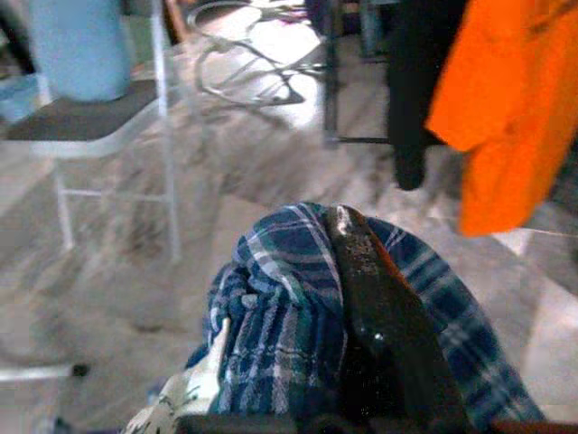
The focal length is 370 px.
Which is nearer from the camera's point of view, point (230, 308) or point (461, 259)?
point (230, 308)

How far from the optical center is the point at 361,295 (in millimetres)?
63

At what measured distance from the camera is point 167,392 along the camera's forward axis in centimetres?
7.5

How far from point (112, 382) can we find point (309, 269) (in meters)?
0.943

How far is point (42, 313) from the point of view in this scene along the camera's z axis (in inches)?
38.97

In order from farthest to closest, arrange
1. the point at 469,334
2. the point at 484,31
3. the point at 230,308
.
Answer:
the point at 484,31 > the point at 469,334 > the point at 230,308

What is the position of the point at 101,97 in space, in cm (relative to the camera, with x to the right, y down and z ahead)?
(-48.8, -29.7, 94.2)

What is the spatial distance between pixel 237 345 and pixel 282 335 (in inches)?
0.43

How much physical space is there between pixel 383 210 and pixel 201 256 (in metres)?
0.544

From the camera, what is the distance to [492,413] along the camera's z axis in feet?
0.286

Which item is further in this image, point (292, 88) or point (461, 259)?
point (292, 88)

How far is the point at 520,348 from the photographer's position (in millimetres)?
751

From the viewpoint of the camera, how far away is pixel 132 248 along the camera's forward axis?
3.678 feet

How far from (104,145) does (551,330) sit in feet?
3.429

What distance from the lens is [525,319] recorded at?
79.1 centimetres

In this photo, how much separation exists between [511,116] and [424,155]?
0.643 ft

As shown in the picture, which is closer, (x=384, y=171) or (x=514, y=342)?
(x=514, y=342)

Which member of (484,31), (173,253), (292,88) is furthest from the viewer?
(292,88)

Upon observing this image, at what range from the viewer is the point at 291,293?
0.068 meters

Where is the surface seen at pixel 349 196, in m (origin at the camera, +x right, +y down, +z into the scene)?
(0.186, -0.048, 1.136)

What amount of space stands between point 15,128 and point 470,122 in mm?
1034

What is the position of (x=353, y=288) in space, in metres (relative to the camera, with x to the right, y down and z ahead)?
(0.011, 0.013, 0.064)

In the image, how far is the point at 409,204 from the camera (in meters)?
1.075
